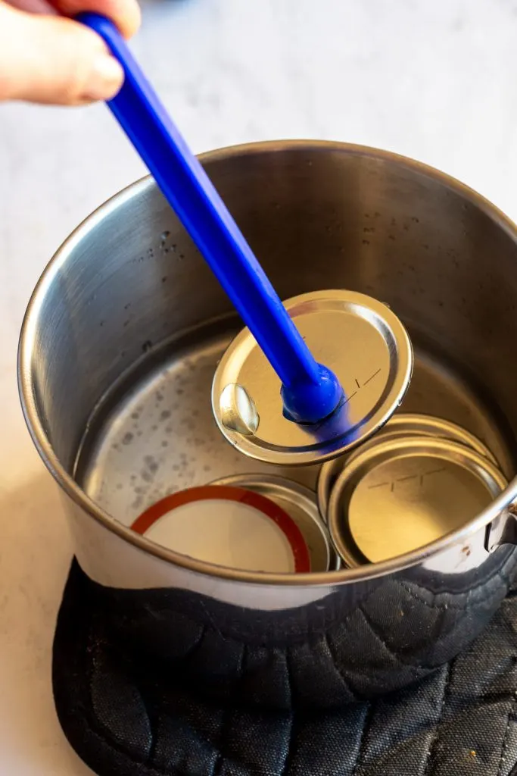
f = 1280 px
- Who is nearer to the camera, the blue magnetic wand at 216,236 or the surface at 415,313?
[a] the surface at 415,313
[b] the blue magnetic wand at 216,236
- b
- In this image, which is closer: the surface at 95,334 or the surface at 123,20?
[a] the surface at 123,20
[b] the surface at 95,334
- a
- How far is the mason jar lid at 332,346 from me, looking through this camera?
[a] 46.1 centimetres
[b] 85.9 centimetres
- a
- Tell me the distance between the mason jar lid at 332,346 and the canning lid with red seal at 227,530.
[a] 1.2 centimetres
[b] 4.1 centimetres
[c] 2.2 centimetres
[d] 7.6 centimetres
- d
